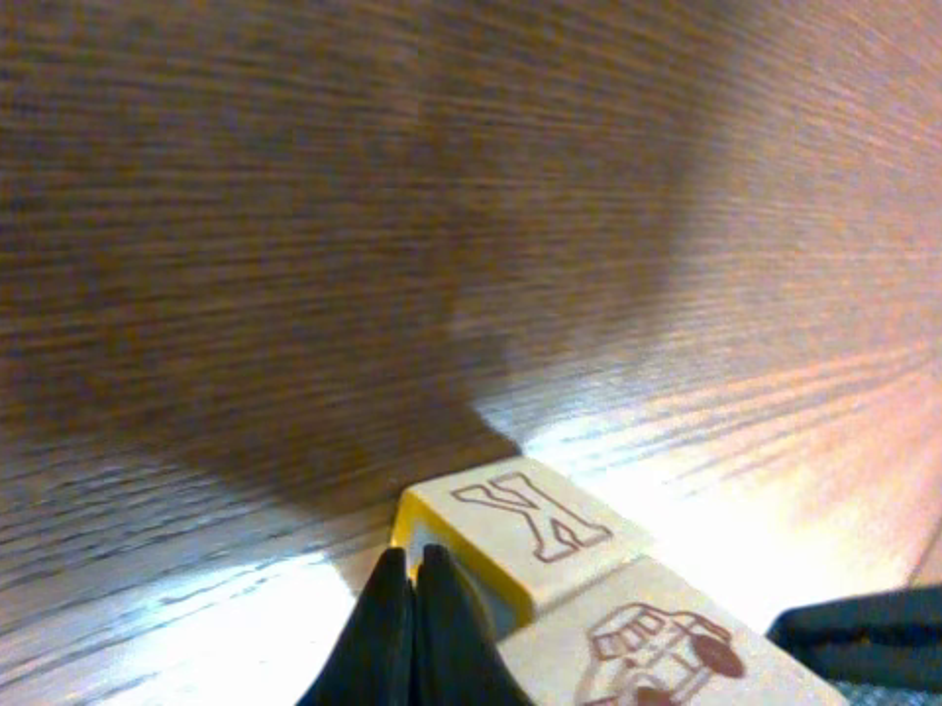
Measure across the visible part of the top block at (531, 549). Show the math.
Real size ~ 2.8 cm
Opposite edges: (449, 474), (576, 591)
Size in pixels = sqrt((576 - 449)**2 + (591 - 474)**2) = 173 px
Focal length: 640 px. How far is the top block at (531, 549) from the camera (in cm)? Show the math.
Distance from the camera = focal length * real size / size in pixels = 640 * 2.8 / 173 = 10.4 cm
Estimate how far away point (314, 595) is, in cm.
10.2
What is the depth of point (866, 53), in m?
0.15
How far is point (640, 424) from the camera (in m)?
0.15
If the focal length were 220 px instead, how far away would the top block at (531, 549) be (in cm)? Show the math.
Distance from the camera = focal length * real size / size in pixels = 220 * 2.8 / 173 = 3.6 cm
